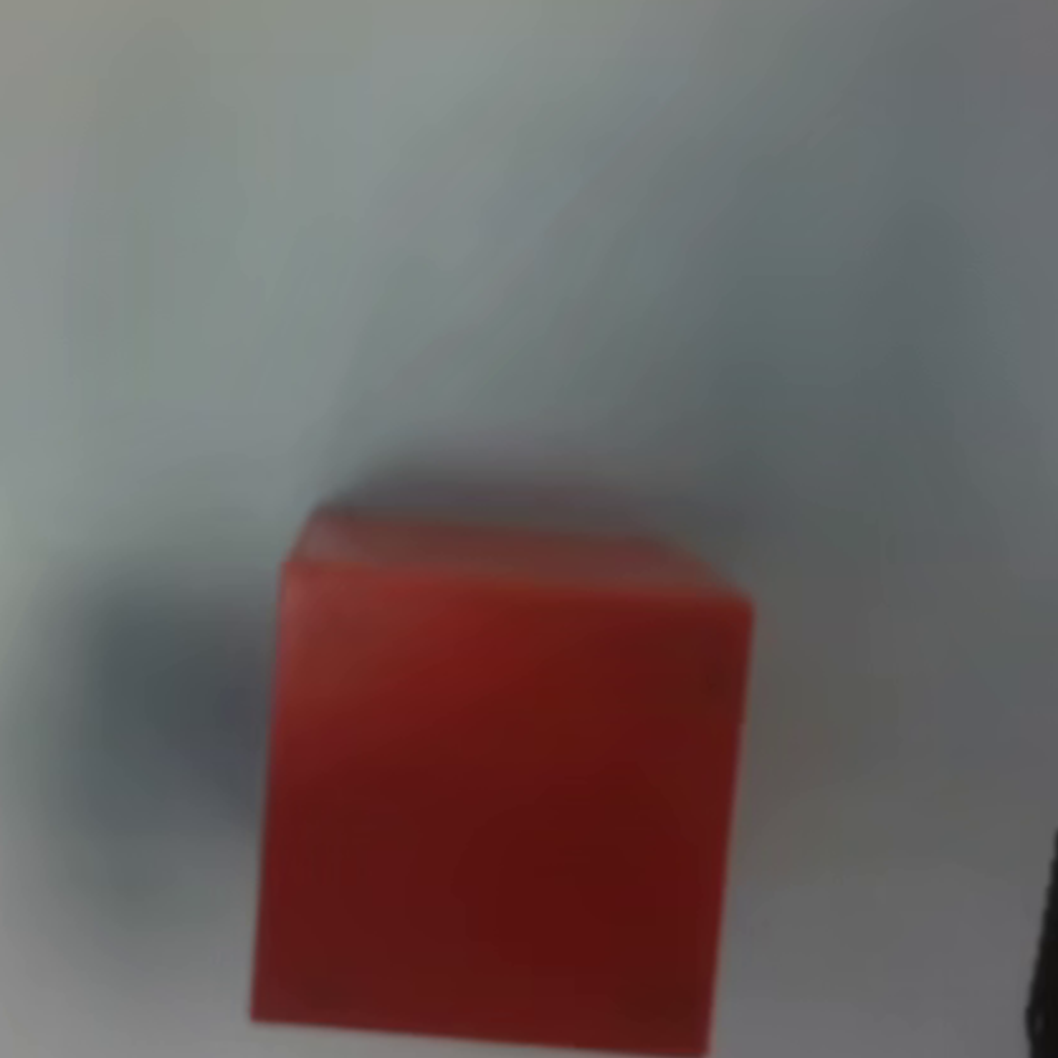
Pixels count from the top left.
Edge to edge, the red block spans 0.04 meters.
The estimated depth of the red block from the camera is 0.13 meters.
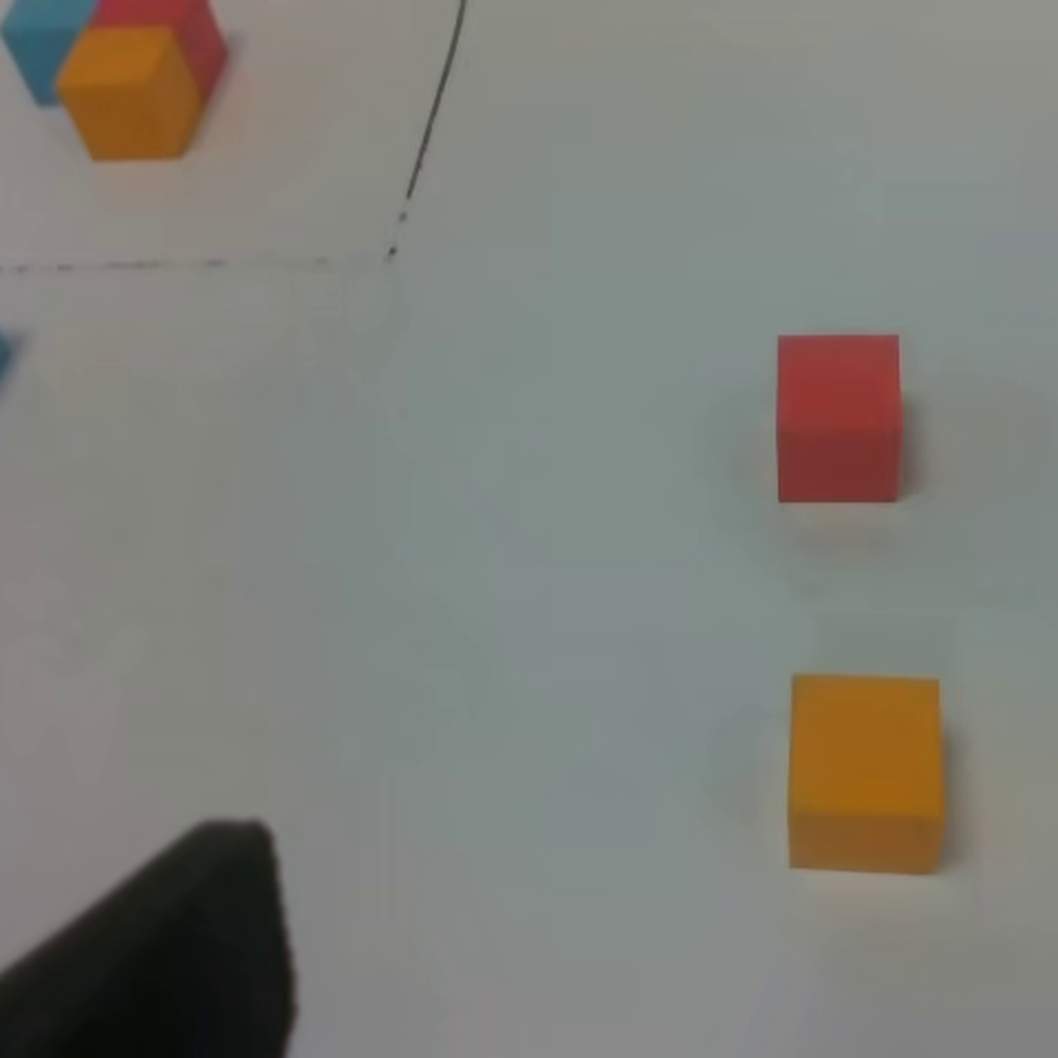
Edge to edge, the loose red cube spans 0.04 meters.
The estimated depth of the loose red cube from the camera is 0.42 meters.
